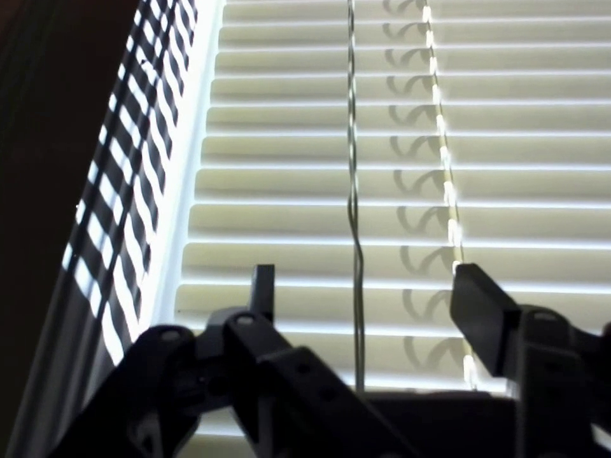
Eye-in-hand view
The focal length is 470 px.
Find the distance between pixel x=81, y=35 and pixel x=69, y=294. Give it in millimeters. 150 mm
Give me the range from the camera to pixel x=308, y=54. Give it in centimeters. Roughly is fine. 29 cm
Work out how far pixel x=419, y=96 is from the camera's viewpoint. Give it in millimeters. 267 mm
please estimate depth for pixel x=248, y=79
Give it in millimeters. 280 mm
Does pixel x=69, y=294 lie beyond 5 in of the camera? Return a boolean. true
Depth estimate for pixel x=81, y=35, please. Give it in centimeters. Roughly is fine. 25 cm
